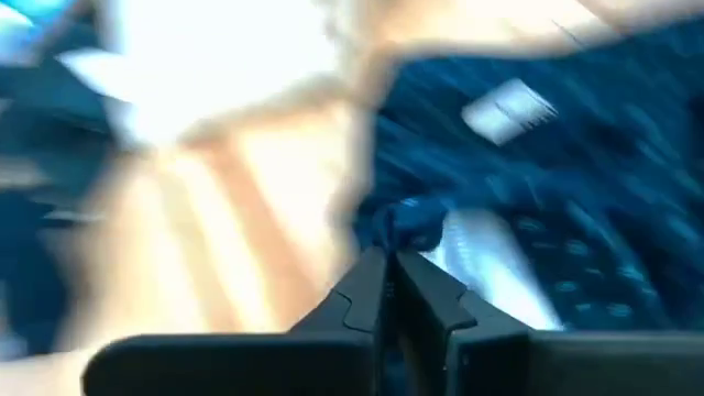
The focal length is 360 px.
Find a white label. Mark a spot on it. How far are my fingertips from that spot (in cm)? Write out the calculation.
Where the fingertips would meet: pixel (391, 260), depth ≈ 10.9 cm
White label: pixel (504, 114), depth ≈ 18.8 cm
Ahead = object depth - fingertip depth = 18.8 - 10.9 = 7.9 cm
Right of the fingertips ≈ 6.7 cm
Down from the fingertips ≈ -6.3 cm
Straight-line distance = sqrt(ahead^2 + right^2 + down^2) = sqrt(7.9^2 + 6.7^2 + (-6.3)^2) = 12.1 cm
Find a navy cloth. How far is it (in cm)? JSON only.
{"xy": [597, 175], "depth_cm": 16.8}
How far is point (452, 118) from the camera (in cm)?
19.7
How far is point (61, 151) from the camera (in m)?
0.326
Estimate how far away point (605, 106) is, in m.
0.175
